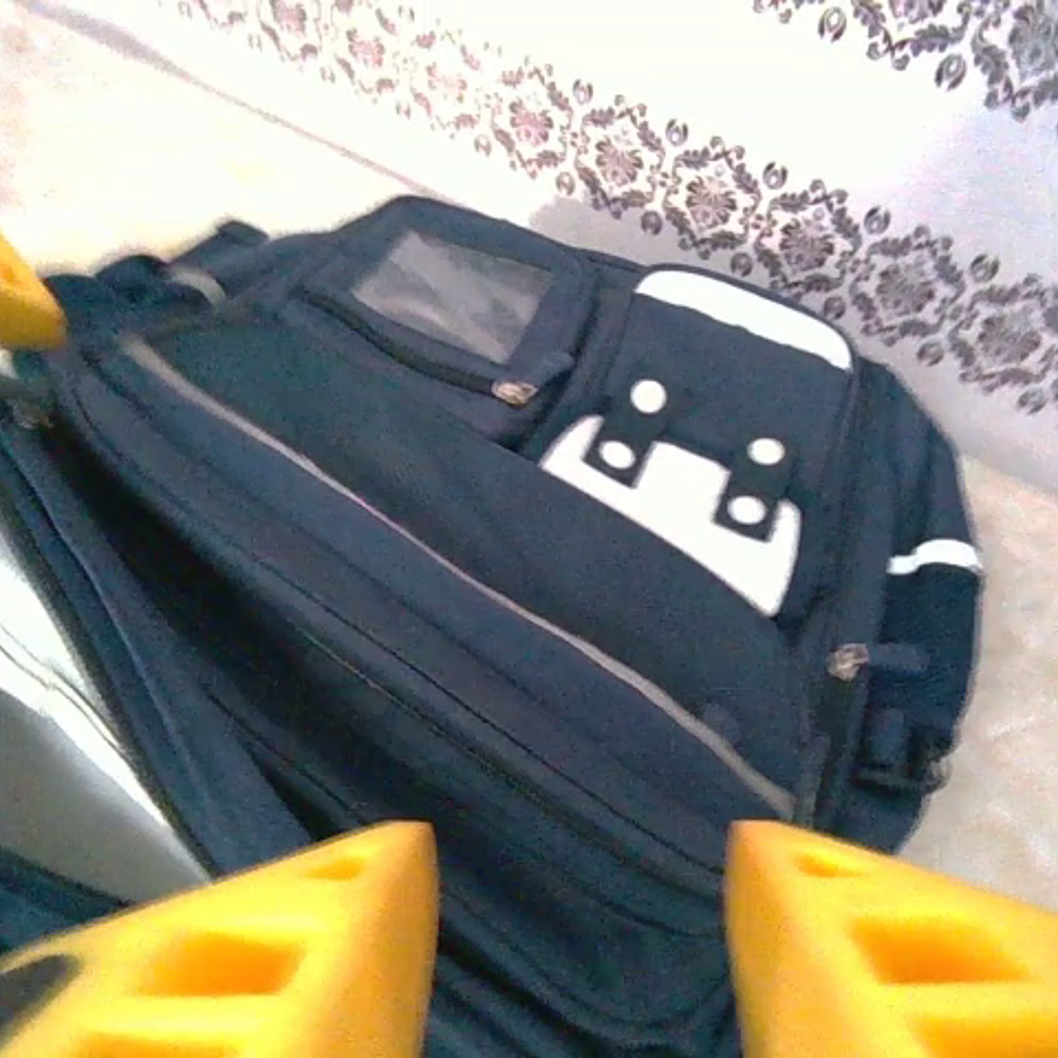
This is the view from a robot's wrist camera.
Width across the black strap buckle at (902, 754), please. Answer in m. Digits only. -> 0.027
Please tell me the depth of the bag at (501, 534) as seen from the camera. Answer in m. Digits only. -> 0.330
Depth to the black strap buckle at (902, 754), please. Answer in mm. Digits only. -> 326
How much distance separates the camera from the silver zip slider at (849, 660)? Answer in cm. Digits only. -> 33.4
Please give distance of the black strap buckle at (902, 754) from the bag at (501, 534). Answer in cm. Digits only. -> 17.3
